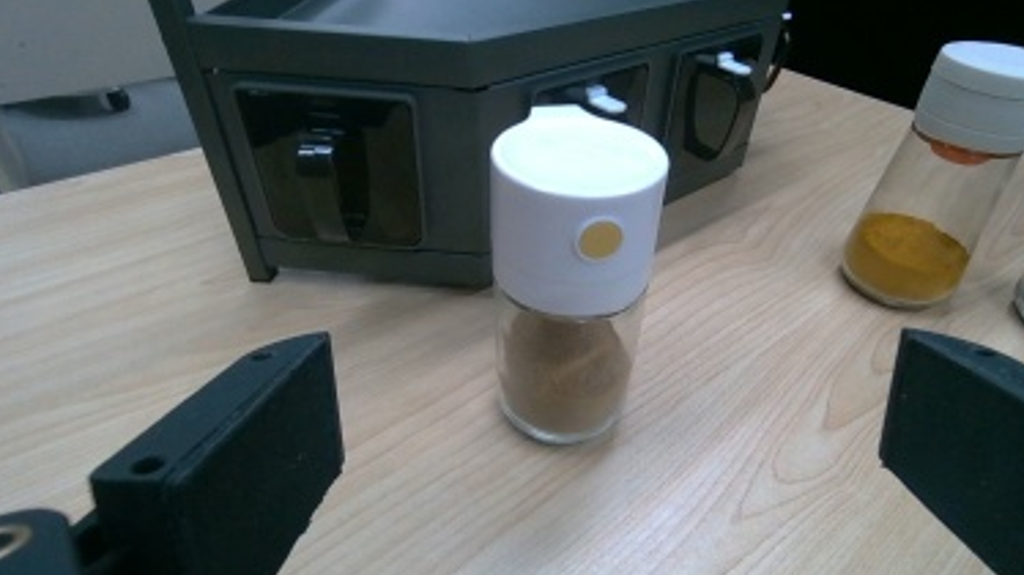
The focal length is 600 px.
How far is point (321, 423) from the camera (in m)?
0.09
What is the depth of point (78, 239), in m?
0.43
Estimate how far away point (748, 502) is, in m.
0.28
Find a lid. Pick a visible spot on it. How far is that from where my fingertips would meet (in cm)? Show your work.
Where the fingertips would meet: at (599, 358), depth ≈ 11.4 cm
Lid: at (997, 86), depth ≈ 30.7 cm
Forward = object depth - fingertip depth = 30.7 - 11.4 = 19.3 cm
Right of the fingertips ≈ 22.4 cm
Down from the fingertips ≈ -12.9 cm
Straight-line distance = sqrt(forward^2 + right^2 + down^2) = sqrt(19.3^2 + 22.4^2 + (-12.9)^2) = 32.3 cm
